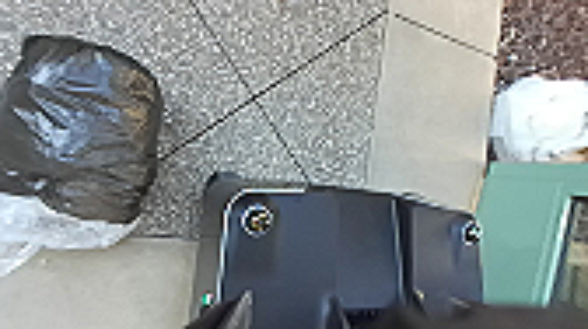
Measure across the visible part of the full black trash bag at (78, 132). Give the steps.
True span ≈ 31.8 cm
Opposite edges: (57, 212), (103, 46)
Span in the image = √((103 - 57)² + (212 - 46)²) = 172 px
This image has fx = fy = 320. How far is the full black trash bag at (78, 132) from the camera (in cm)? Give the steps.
Distance from the camera = focal length · true span / span in the image = 320 · 31.8 / 172 = 59.2 cm
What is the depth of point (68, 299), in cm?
70.4
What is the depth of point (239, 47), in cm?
86.4
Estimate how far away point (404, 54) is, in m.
1.118
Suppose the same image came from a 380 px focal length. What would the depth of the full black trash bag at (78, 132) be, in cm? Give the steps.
Distance from the camera = focal length · true span / span in the image = 380 · 31.8 / 172 = 70.3 cm
